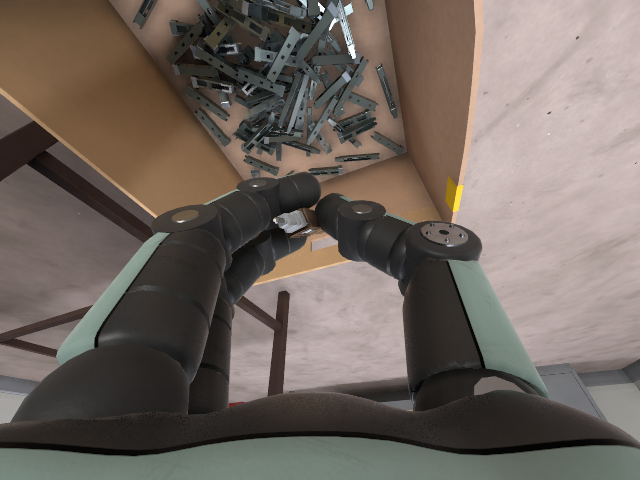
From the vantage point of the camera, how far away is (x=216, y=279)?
0.076 metres

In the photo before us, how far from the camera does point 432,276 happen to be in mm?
78

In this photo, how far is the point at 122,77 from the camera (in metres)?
0.350

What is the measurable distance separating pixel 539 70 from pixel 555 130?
154 mm

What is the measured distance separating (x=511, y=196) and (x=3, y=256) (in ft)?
5.136

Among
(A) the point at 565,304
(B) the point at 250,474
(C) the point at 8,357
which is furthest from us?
(C) the point at 8,357

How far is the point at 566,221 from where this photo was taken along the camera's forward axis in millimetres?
734

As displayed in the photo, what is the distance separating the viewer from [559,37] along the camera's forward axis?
1.346 ft

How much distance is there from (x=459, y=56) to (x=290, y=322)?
46.92 inches

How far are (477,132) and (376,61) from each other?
27.2 centimetres

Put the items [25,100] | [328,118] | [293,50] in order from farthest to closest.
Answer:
[328,118], [293,50], [25,100]

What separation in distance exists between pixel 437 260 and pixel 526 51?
1.870 feet

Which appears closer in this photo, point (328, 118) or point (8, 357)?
point (328, 118)

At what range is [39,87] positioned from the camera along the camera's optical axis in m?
0.253

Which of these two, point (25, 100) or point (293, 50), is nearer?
point (25, 100)

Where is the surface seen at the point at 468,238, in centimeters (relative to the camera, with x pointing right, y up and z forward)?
(5.6, 0.1, 9.2)

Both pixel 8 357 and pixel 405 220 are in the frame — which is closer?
pixel 405 220

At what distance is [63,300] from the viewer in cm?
102.8

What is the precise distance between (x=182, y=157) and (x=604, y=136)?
0.870 m

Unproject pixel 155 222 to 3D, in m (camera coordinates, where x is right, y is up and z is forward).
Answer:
(-0.059, 0.006, 0.088)

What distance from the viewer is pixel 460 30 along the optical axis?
21.6 cm

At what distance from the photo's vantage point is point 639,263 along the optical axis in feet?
2.964

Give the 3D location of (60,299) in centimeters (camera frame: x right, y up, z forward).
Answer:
(-107.5, -24.7, 102.1)
